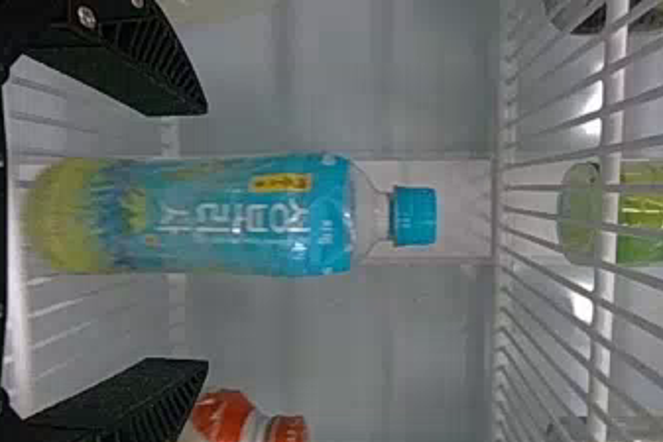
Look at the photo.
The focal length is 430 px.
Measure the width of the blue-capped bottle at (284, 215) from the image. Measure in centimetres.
5.6 centimeters.
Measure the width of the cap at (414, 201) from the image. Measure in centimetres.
2.2 centimeters.
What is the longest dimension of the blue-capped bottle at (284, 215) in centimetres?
20.0 centimeters.
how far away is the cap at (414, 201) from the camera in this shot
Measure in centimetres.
21.6 centimeters.
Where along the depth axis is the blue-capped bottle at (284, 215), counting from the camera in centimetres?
19.8 centimeters.
